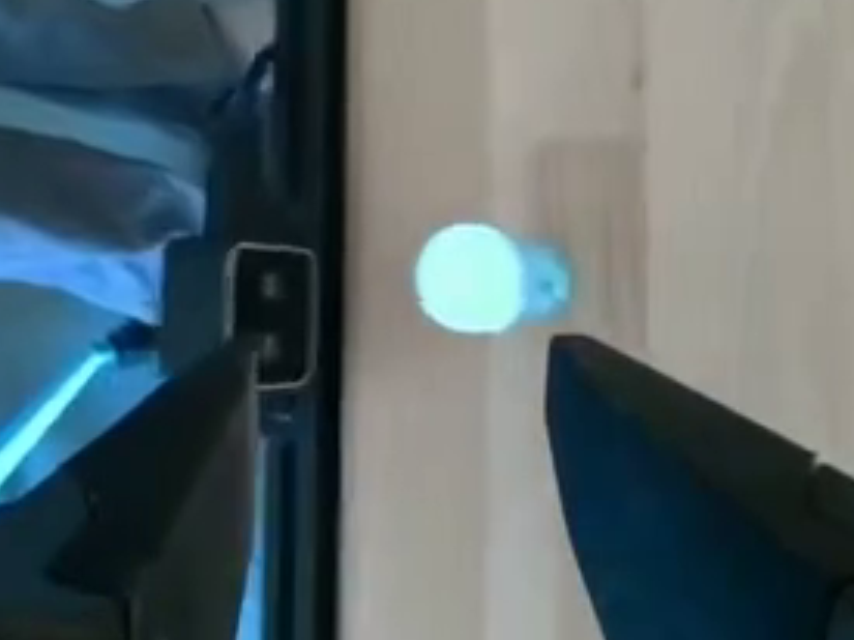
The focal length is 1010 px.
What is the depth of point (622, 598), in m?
0.087
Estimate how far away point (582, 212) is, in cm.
29.4
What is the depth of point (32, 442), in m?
1.328
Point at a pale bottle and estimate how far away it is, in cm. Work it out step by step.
Pixel: (482, 281)
Edges: (493, 225), (493, 333)
Size in the image = 333 - 225 = 108 px
Physical size ≈ 2.6 cm
Distance from the camera = focal length × physical size / size in the image = 1010 × 2.6 / 108 = 24.3 cm
